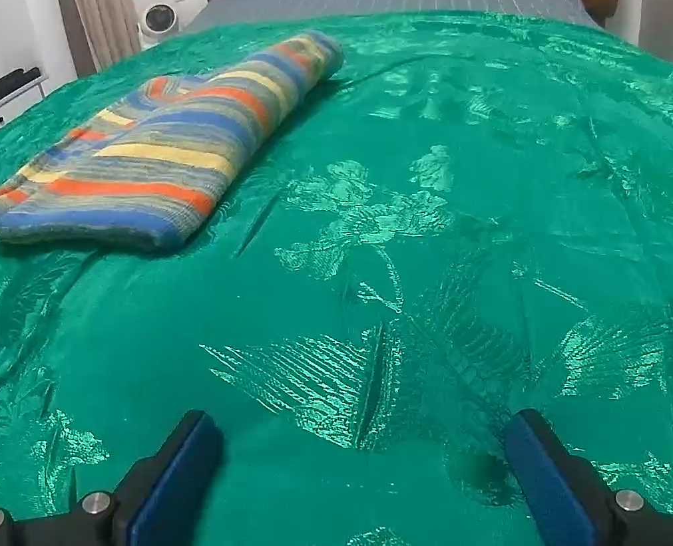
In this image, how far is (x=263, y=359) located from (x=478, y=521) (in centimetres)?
7.0

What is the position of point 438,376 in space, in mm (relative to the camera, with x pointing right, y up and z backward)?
(26, -26, -101)

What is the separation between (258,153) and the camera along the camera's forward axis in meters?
0.219

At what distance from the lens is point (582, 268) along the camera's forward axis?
12.3cm

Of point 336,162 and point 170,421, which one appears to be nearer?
point 170,421

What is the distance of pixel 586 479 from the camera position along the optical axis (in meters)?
0.063

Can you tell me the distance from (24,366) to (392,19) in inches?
30.90

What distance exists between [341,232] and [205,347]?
6.6 centimetres

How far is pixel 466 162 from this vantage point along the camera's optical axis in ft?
0.603

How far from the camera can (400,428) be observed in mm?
91

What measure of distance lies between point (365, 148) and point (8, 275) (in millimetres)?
203

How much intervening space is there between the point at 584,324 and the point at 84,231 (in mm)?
207

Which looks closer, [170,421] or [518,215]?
[170,421]

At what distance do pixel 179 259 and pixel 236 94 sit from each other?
0.123 metres

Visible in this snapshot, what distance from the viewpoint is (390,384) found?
101 mm

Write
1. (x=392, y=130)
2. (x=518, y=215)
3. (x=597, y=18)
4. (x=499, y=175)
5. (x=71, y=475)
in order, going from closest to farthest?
(x=71, y=475) → (x=518, y=215) → (x=499, y=175) → (x=392, y=130) → (x=597, y=18)

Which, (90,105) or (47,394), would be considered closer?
(47,394)

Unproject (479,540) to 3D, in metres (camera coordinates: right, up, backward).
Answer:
(0.030, -0.056, -0.069)

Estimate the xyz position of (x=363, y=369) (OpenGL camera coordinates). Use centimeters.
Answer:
(0.7, -2.5, -10.6)

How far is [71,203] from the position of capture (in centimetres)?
18.1

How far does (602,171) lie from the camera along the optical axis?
0.555ft

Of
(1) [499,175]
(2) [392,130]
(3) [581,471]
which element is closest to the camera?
(3) [581,471]

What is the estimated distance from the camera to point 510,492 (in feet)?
0.250
